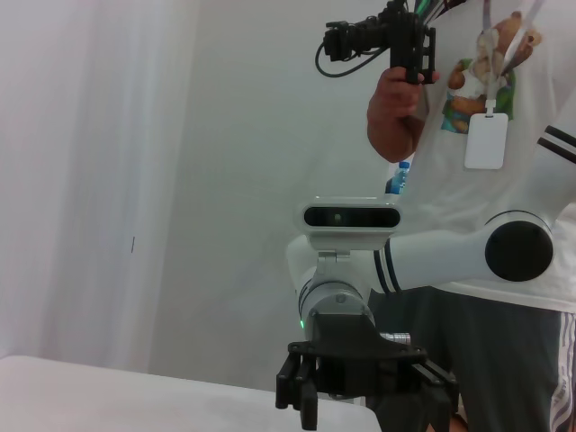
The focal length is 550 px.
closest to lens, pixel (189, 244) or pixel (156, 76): pixel (156, 76)
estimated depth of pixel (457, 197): 3.2 feet
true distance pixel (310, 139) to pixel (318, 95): 0.5 feet
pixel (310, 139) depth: 5.8 feet
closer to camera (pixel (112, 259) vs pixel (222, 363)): pixel (112, 259)
